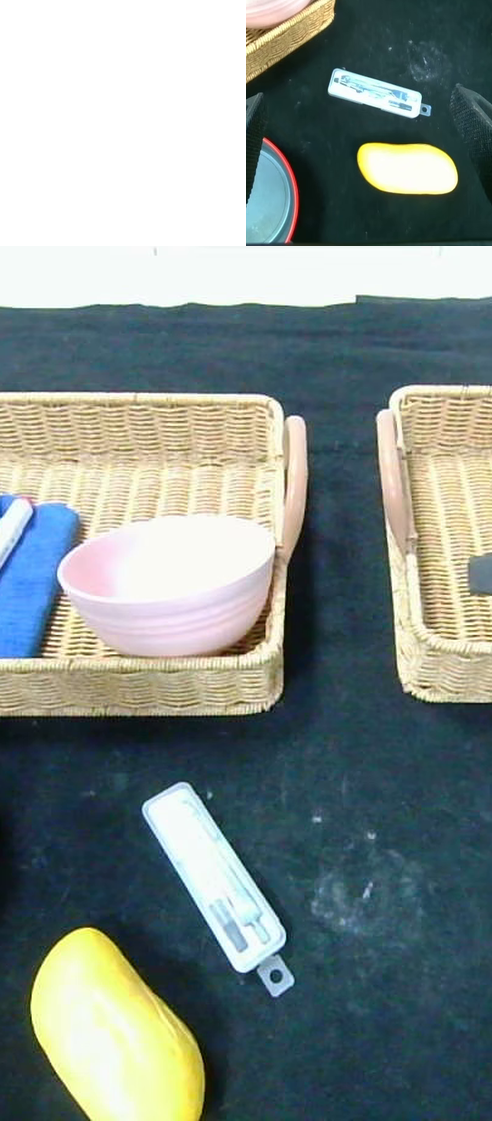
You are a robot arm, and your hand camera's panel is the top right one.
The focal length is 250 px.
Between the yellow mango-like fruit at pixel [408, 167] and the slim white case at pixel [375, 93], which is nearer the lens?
The yellow mango-like fruit.
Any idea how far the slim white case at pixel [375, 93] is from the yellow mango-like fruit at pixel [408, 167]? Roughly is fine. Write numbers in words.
Four inches.
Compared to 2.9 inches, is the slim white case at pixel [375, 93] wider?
No.
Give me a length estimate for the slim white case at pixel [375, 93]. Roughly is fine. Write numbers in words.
Six inches.
